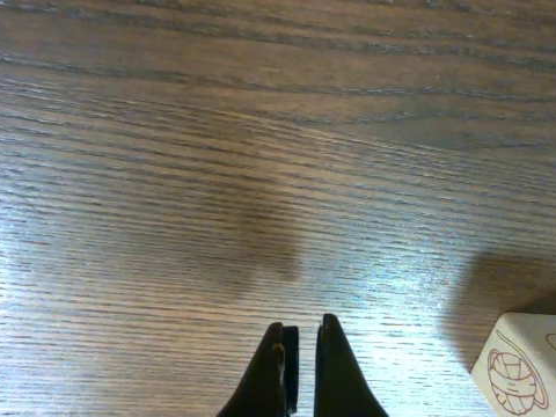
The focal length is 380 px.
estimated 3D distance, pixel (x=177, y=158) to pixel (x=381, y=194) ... 0.052 meters
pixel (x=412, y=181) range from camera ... 0.097 meters
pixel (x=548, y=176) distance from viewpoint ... 0.100 meters
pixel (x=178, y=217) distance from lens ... 0.097 meters
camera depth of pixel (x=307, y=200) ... 0.097 meters
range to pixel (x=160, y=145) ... 0.089 meters
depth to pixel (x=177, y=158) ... 0.091 meters
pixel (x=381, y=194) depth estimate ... 0.098 meters
